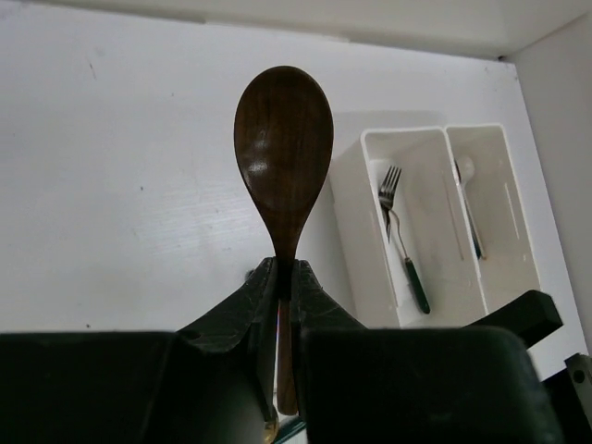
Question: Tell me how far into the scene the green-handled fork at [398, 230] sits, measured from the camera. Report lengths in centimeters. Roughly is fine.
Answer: 52 centimeters.

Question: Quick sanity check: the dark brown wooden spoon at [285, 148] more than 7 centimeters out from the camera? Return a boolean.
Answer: True

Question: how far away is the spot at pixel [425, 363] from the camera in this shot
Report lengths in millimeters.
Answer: 32 millimeters.

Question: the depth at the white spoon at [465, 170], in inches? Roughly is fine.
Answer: 22 inches.

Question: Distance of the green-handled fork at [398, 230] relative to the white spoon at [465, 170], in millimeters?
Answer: 156 millimeters.

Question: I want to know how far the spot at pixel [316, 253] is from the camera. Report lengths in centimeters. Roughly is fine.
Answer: 46 centimeters.

